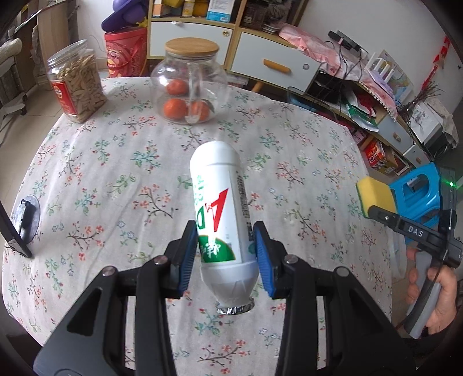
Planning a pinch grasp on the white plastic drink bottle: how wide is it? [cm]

about 3.3 centimetres

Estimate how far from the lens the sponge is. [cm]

about 18.8 centimetres

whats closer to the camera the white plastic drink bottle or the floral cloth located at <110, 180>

the white plastic drink bottle

